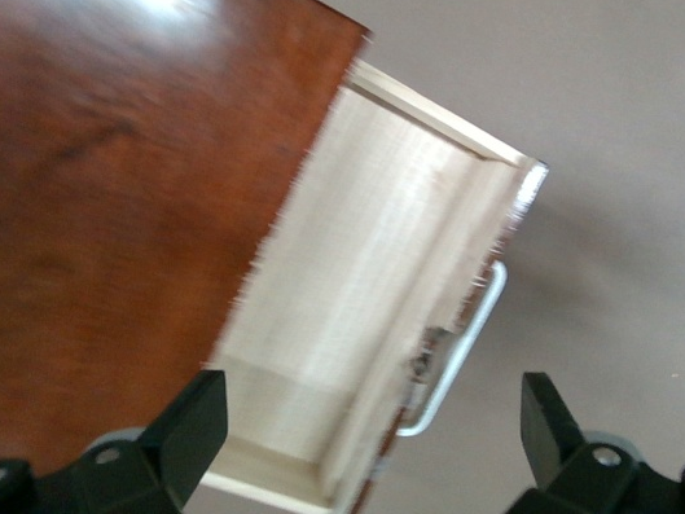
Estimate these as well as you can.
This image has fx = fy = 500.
* **estimated depth of the drawer @ (361, 280):** 16.4 in
* **fingertip-to-drawer @ (361, 280) lateral offset:** 1.0 in left
